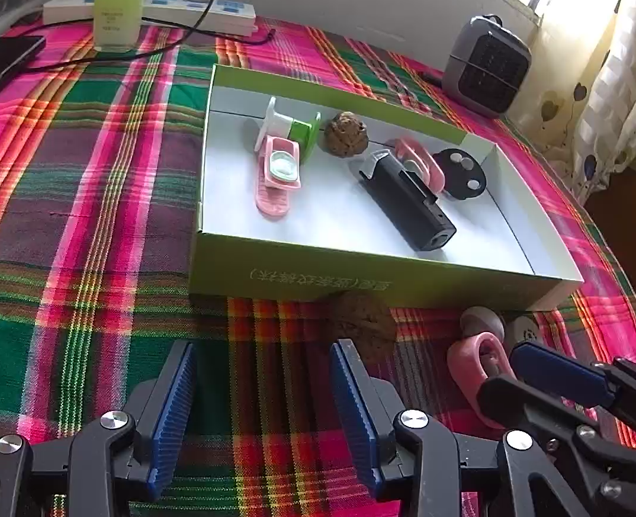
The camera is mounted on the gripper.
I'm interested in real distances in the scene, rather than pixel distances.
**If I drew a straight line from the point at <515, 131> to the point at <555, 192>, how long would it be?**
~16.3 centimetres

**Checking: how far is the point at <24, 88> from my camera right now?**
17.9 centimetres or so.

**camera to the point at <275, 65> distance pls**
The depth is 30.7 centimetres.

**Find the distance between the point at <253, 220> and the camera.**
Looks like 17.4 centimetres.

